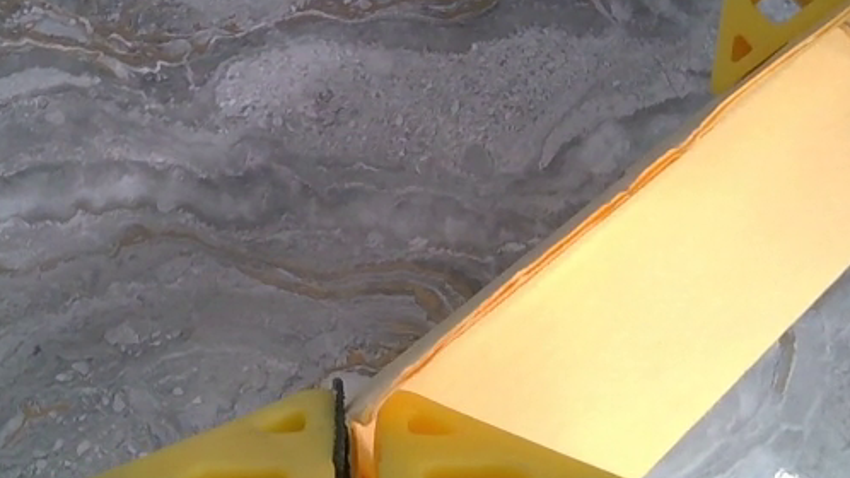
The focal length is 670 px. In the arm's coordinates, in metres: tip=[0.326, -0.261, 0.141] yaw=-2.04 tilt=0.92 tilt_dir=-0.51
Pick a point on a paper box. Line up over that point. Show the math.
Paper box: pixel (647, 279)
Where the gripper would land: (335, 475)
Gap right in the image: about 0.053 m
Gap up in the image: about 0.028 m
Image right, in the arm's axes = (cos(yaw), sin(yaw)) = (cos(-2.04), sin(-2.04)) = (-0.452, -0.892)
Image up, in the arm's axes = (-sin(yaw), cos(yaw)) = (0.892, -0.452)
Move = gap right * image right + gap up * image up = 0.053 * (-0.452, -0.892) + 0.028 * (0.892, -0.452) = (0.001, -0.060) m
Target = tip + move = (0.326, -0.261) + (0.001, -0.060) = (0.327, -0.321) m
Length of the move = sqrt(0.001^2 + (-0.060)^2) = 0.060 m
Lined up to begin with (within 0.02 m)? 0.060 >= 0.02, so no
